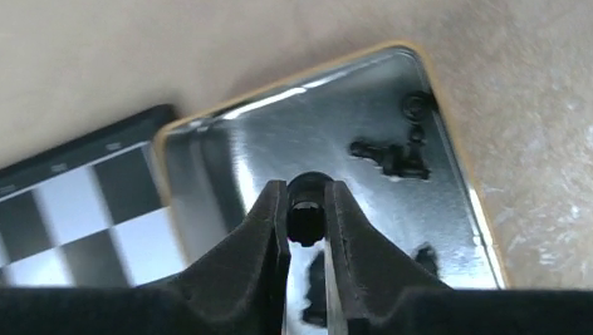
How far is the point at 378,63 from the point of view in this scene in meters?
0.246

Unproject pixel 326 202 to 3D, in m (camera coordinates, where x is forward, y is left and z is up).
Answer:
(0.123, -0.007, -0.008)

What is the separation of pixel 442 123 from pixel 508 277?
0.249ft

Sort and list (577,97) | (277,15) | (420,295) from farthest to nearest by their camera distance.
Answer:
(277,15) > (577,97) > (420,295)

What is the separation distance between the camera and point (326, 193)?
132mm

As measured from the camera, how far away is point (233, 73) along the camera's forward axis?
26.4 cm

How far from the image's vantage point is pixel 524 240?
0.245m

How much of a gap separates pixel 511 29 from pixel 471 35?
0.69 inches

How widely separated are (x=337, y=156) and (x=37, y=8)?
17.4cm

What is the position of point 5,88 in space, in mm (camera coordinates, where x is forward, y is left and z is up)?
(291, 154, 42)

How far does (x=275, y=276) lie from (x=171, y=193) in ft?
0.532

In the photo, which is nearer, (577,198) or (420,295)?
(420,295)

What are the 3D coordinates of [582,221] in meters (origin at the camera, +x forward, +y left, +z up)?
(0.240, -0.127, -0.024)

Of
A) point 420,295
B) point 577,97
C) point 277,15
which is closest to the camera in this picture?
point 420,295

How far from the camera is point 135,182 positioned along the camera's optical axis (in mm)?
263

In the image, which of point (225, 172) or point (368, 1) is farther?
point (225, 172)

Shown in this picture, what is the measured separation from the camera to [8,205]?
278mm

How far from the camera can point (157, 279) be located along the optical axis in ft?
0.874

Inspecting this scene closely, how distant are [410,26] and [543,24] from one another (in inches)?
2.28

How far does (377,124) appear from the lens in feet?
0.820

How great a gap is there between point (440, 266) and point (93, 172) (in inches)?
6.70

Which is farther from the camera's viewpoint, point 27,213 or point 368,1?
point 27,213

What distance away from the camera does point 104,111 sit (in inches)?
11.03
